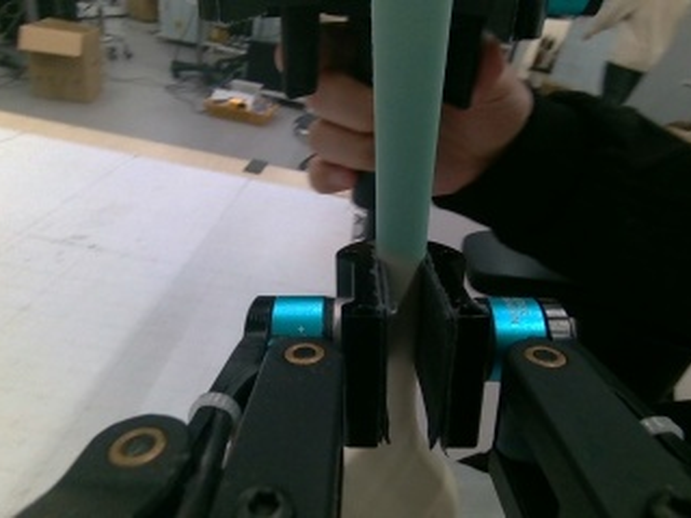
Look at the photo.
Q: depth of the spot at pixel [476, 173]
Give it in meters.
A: Its depth is about 0.24 m.
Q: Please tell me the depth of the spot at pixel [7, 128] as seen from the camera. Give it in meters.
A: Close to 0.52 m.
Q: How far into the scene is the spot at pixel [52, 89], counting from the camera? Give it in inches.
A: Looks like 101 in.
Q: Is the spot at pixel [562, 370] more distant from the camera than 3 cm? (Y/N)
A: Y.
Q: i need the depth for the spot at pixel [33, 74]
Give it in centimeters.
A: I'd say 251 cm.
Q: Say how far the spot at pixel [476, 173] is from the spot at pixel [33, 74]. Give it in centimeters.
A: Looks like 301 cm.
